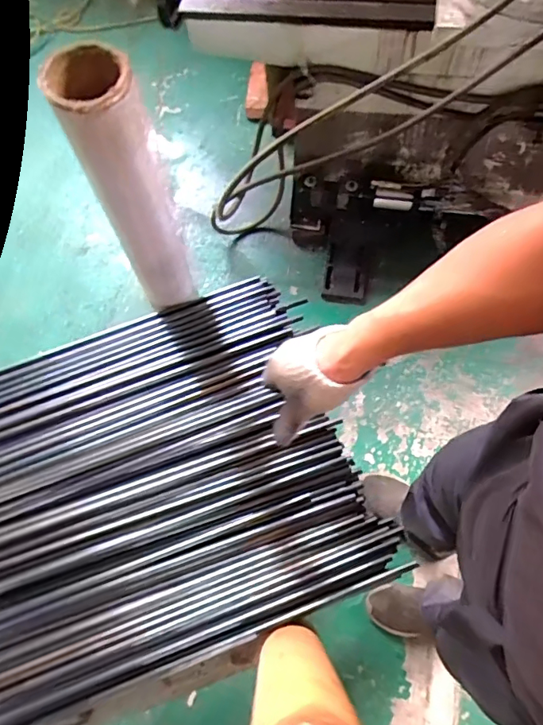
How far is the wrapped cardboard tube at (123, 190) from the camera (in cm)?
65.9
